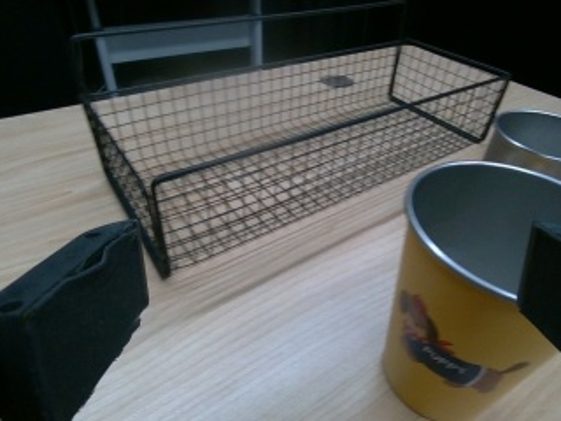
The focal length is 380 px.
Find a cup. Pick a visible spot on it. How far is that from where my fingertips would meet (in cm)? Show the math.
Where the fingertips would meet: at (325, 236), depth ≈ 11.4 cm
Cup: at (467, 346), depth ≈ 14.2 cm
Ahead = object depth - fingertip depth = 14.2 - 11.4 = 2.8 cm
Right of the fingertips ≈ 5.6 cm
Down from the fingertips ≈ 4.3 cm
Distance = √(ahead² + right² + down²) = √(2.8² + 5.6² + 4.3²) = 7.6 cm
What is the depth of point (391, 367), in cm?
19.7
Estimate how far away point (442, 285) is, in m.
0.133
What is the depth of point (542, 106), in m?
0.524
